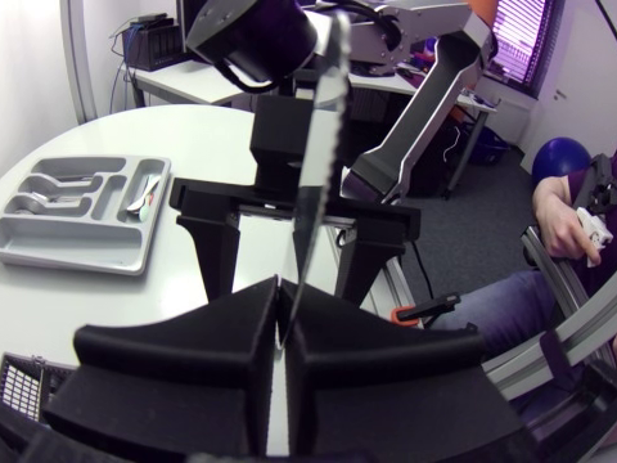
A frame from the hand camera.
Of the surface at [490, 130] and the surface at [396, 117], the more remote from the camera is the surface at [490, 130].
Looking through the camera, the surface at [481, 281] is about 145.2cm away.
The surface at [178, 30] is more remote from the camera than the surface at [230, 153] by 34.0cm.
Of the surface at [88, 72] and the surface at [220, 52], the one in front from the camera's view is the surface at [220, 52].
